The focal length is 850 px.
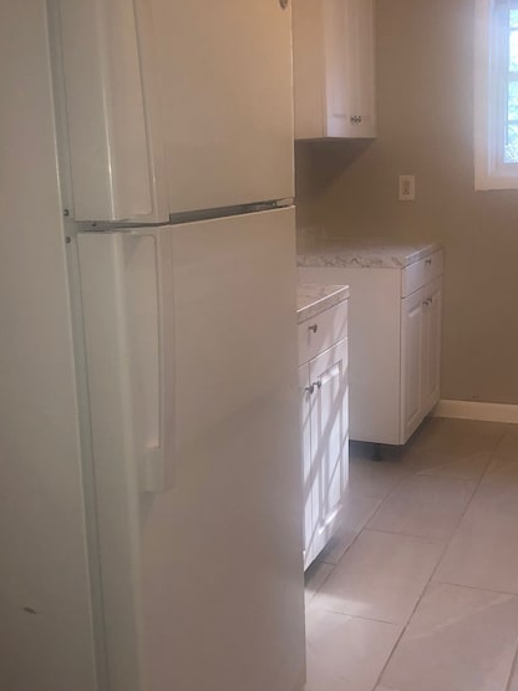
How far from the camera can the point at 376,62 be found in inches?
160

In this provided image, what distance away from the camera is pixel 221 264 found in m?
1.53

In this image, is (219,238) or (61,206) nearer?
(61,206)

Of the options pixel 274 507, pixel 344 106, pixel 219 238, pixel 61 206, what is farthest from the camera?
pixel 344 106

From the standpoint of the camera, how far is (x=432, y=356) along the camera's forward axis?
4.03 m

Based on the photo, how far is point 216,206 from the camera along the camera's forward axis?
151cm

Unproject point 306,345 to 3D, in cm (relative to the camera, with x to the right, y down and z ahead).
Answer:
(14, 0, 252)

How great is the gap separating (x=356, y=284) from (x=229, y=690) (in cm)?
213

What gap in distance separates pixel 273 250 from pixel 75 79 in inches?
24.7

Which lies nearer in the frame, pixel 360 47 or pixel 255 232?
pixel 255 232

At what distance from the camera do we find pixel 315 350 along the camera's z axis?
8.56ft

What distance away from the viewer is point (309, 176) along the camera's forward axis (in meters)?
4.15

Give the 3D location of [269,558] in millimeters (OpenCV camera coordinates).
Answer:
(22, 463, 1840)

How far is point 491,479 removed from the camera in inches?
137

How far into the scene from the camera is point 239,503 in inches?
66.3

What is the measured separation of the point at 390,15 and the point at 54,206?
10.4 feet

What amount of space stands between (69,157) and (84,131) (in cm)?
5

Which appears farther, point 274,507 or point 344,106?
point 344,106

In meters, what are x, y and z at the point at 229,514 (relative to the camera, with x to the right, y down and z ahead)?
(-0.06, 0.33, 1.64)

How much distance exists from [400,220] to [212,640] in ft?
9.57

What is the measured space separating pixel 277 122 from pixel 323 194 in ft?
8.40

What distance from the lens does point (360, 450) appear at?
3799 millimetres

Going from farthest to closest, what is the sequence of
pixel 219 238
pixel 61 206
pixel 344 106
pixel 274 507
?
pixel 344 106 > pixel 274 507 > pixel 219 238 > pixel 61 206
